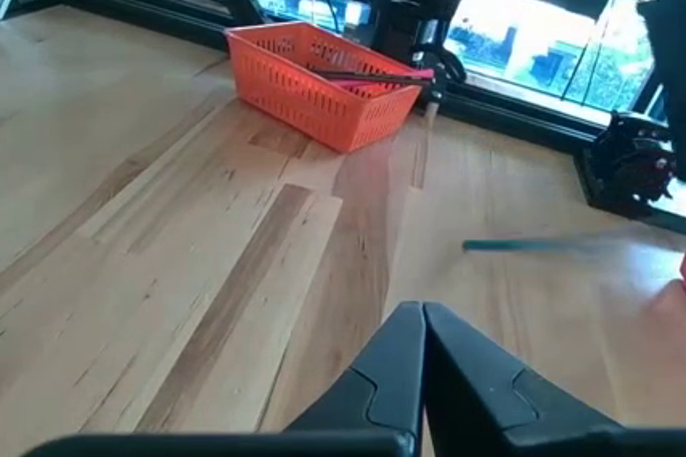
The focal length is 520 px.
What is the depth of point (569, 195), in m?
0.481
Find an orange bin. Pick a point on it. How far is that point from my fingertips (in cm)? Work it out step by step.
Where the fingertips would meet: pixel (428, 322), depth ≈ 10.9 cm
Orange bin: pixel (347, 115), depth ≈ 41.2 cm
Forward = object depth − fingertip depth = 41.2 − 10.9 = 30.3 cm
Right of the fingertips ≈ -3.4 cm
Down from the fingertips ≈ -11.1 cm
Distance = √(forward² + right² + down²) = √(30.3² + (-3.4)² + (-11.1)²) = 32.4 cm
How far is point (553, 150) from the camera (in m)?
0.562
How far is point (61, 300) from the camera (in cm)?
24.5
